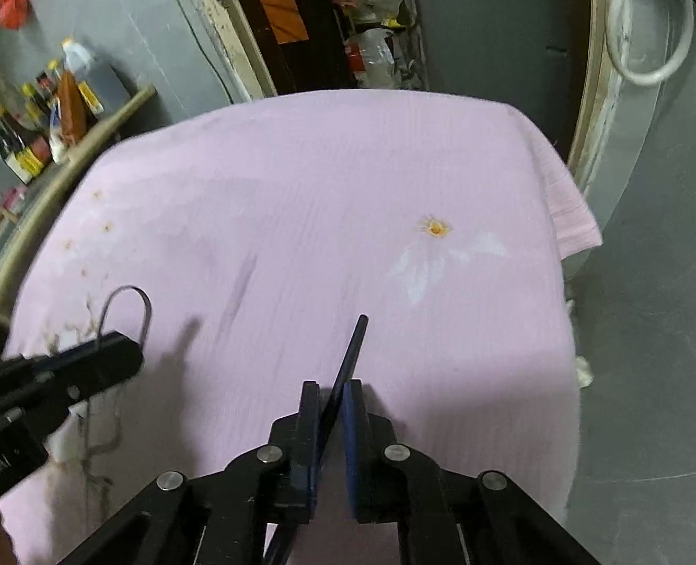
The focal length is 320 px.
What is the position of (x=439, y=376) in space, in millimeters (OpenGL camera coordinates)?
(36, -35, -117)

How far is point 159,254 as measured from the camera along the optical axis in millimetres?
186

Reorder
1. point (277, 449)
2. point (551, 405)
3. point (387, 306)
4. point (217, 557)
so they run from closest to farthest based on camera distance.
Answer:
point (217, 557)
point (277, 449)
point (551, 405)
point (387, 306)

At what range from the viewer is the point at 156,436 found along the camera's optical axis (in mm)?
122

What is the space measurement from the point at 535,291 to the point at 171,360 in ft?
0.587

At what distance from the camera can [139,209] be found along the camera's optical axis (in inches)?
8.66

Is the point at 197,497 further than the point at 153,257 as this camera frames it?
No

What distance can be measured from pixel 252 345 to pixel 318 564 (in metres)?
0.099

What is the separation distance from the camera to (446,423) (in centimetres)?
10.7

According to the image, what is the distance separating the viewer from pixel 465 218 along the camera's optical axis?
0.155 meters

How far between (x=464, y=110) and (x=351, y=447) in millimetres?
227

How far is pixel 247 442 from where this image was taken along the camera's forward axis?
0.379ft

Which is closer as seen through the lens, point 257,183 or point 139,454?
point 139,454

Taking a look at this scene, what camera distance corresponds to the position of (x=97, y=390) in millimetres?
89

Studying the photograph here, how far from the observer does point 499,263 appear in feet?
0.453

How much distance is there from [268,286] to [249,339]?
0.028 m

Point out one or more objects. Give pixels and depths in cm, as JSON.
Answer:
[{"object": "thin black utensil", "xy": [350, 351], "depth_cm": 12.8}]

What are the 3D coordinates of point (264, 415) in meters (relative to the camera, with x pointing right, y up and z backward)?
(-0.034, -0.054, -0.121)
